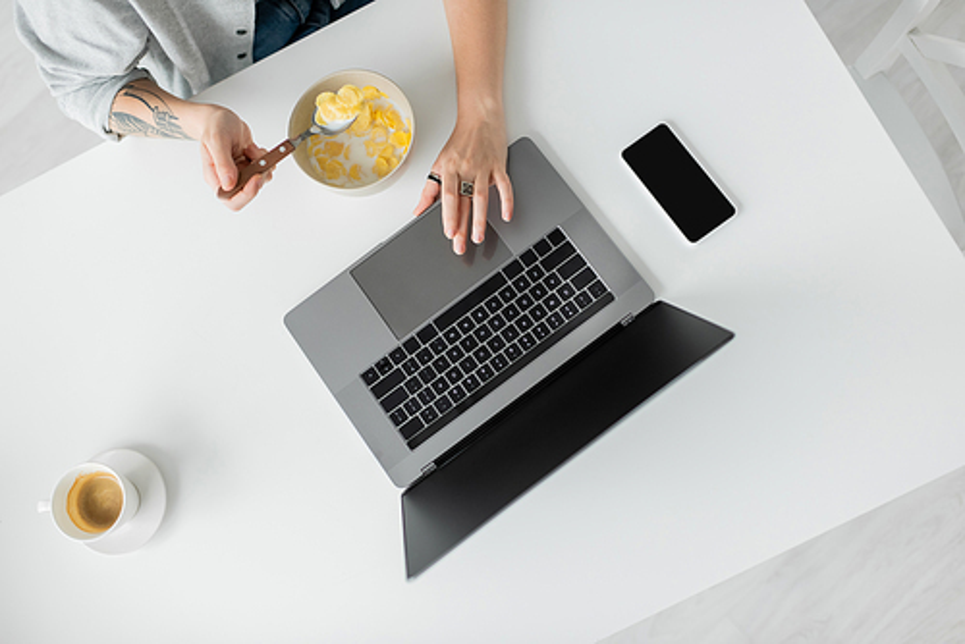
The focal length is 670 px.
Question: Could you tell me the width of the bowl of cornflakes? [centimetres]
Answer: ~14.4 cm.

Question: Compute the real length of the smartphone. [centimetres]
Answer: ~13.5 cm.

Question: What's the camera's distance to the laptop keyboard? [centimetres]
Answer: ~75.6 cm.

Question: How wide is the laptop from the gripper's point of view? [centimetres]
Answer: ~36.1 cm.

